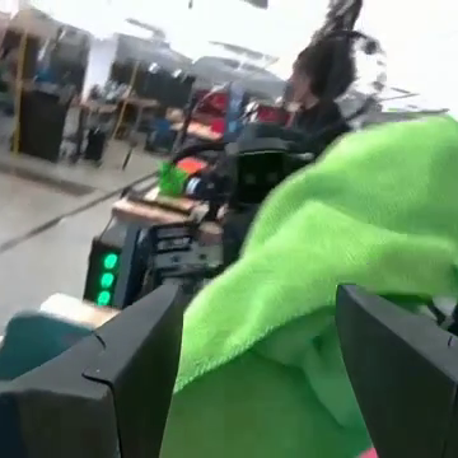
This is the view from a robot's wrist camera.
In the direction the gripper is pointing, how far off is the green towel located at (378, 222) in centimetres?
9.8
From the jaws, how far left or right is the green towel in centimetres?
right 6.5
